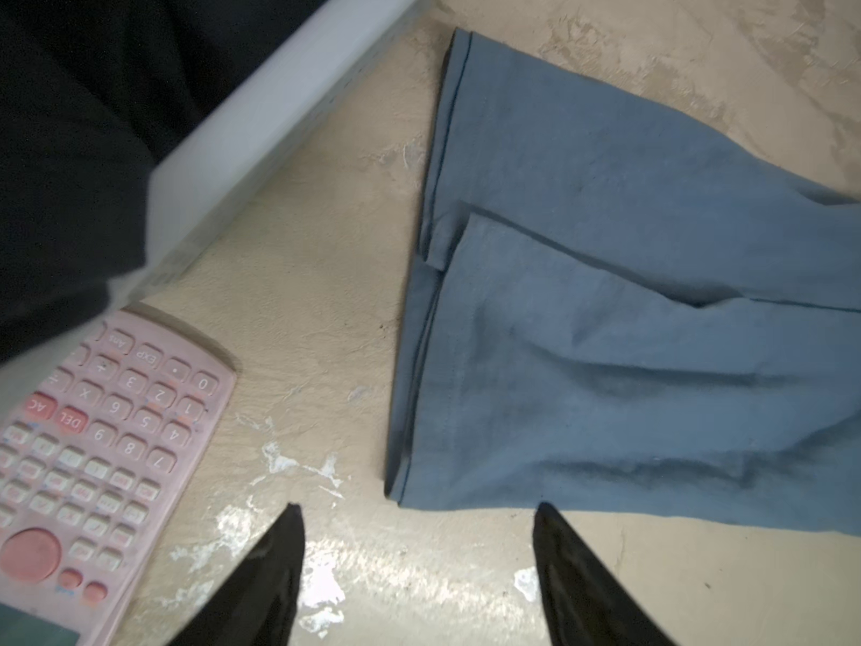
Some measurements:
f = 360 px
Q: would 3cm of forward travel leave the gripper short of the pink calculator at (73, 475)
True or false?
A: true
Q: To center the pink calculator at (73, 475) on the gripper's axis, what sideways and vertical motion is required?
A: 14.3cm to the left, 3.6cm down
